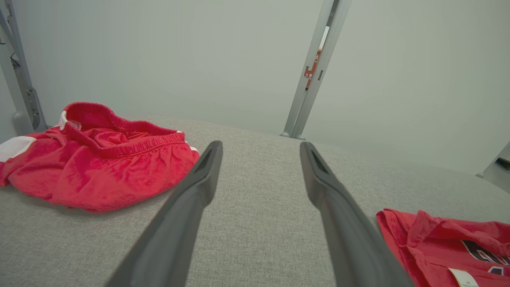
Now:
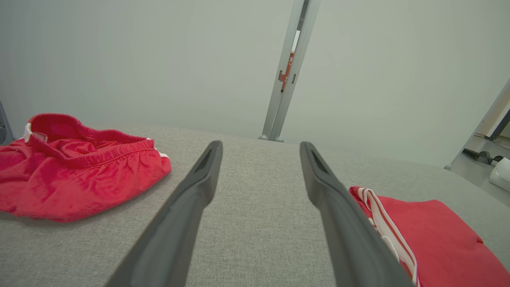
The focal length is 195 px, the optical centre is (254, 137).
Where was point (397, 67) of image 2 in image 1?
[433, 66]
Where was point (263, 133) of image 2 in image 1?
[284, 130]
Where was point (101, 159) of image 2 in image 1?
[133, 150]
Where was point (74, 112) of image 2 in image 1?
[102, 102]
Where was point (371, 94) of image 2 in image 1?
[403, 94]
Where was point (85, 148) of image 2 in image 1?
[117, 138]
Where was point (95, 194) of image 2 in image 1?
[128, 185]
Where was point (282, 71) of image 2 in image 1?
[308, 67]
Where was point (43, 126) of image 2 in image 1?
[77, 115]
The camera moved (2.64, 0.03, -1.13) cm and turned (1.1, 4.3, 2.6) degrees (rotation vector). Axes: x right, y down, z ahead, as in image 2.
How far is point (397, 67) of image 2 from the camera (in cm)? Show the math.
Match in image 1: (433, 66)
Lens distortion: too large to triangulate
Estimated depth ~ 70.6 cm
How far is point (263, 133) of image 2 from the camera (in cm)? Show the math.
Match in image 1: (284, 130)
Lens distortion: small
With the camera's turn undone = (284, 130) rotated by (-1.1, -4.3, -2.6) degrees = (269, 133)
Disparity in x = 269 - 263 = 6 px, too small to triangulate
Estimated depth ~ 78.8 cm
